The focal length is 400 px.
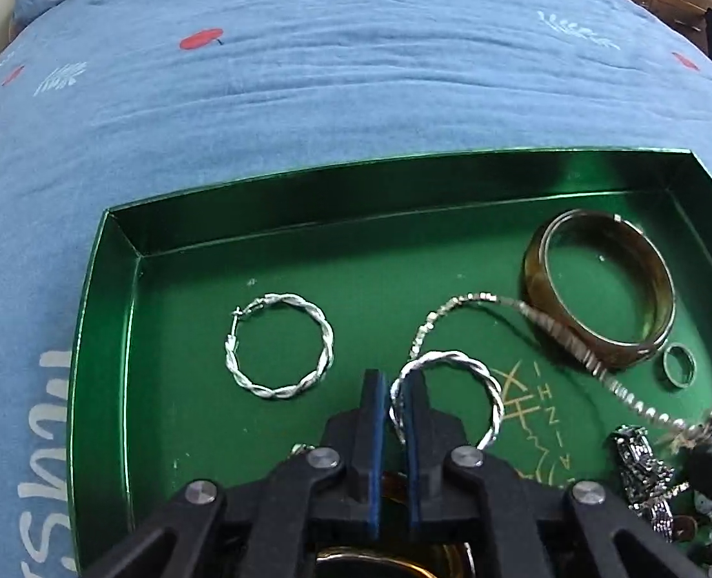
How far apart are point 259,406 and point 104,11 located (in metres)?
0.674

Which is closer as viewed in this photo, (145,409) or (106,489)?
(106,489)

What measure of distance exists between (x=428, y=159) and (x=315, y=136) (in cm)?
8.3

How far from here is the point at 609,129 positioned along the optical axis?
216 mm

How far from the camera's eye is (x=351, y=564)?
0.343 feet

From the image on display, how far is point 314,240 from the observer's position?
0.541 ft

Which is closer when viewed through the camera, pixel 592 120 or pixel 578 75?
pixel 592 120

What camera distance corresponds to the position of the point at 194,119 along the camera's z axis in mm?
221

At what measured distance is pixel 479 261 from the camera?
15.8cm

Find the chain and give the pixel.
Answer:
[567, 344]

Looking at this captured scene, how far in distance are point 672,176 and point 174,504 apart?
0.264 m

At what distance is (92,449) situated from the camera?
0.340ft

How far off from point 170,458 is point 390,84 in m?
0.241

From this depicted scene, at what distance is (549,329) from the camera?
13.7 centimetres

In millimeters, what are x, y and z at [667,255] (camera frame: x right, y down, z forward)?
(160, -16, 158)

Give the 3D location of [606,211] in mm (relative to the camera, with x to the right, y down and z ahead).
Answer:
(115, -36, 154)

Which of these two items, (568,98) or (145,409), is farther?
(568,98)

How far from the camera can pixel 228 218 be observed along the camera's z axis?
15.7cm
